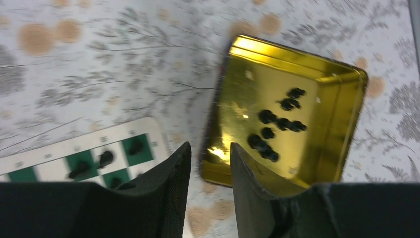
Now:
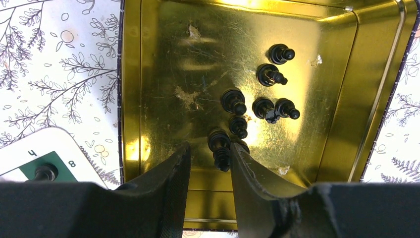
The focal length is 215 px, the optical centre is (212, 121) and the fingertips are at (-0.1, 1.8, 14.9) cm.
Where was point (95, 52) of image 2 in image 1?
[190, 76]
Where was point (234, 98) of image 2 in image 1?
[266, 115]
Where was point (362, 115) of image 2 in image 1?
[340, 140]
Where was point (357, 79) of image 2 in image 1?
[338, 119]
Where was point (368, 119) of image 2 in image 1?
[343, 144]
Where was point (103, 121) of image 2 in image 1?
[182, 118]
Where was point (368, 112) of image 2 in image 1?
[343, 140]
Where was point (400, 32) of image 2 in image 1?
[359, 91]
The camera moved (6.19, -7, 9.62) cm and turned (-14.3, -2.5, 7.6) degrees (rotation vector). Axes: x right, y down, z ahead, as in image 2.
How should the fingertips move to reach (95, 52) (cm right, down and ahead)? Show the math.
Match in image 1: (190, 76)
Lens distortion: small
With the camera's turn undone = (190, 76) rotated by (14.3, 2.5, -7.6) degrees = (188, 19)
Disparity in x = 188 - 95 = 93 px
Pixels from centre = 188 - 212 = -24 px
Depth = (focal length · move right - pixels from centre · move ahead) / disparity = (215 · 6.19 - (-24) · 9.62) / 93 = (1330.85 - (-230.88)) / 93 = 1561.73 / 93 = 16.8 cm
Right of the camera = (x - centre x) · depth / focal length = (95 - 212) · 16.8 / 215 = -9.1 cm
Down from the camera = (y - centre y) · depth / focal length = (52 - 121) · 16.8 / 215 = -5.4 cm
From the fingertips = (right, down, depth) - fingertips = (-9.1, -5.4, 16.8) - (-0.1, 1.8, 14.9) = (-9.0, -7.2, 1.9) cm
Between the fingers? no
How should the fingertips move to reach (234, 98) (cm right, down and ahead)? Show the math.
Match in image 1: (266, 115)
Lens distortion: small
With the camera's turn undone = (266, 115) rotated by (14.3, 2.5, -7.6) degrees = (274, 51)
Disparity in y = 51 - 98 = -47 px
Pixels from centre = 51 - 121 = -70 px
Depth = (focal length · move down - pixels from centre · move ahead) / disparity = (215 · (-7) - (-70) · 9.62) / (-47) = (-1505 - (-673.4)) / (-47) = -831.6 / (-47) = 17.7 cm
Right of the camera = (x - centre x) · depth / focal length = (234 - 212) · 17.7 / 215 = 1.8 cm
Down from the camera = (y - centre y) · depth / focal length = (98 - 121) · 17.7 / 215 = -1.9 cm
From the fingertips = (right, down, depth) - fingertips = (1.8, -1.9, 17.7) - (-0.1, 1.8, 14.9) = (1.9, -3.7, 2.8) cm
Between the fingers? no
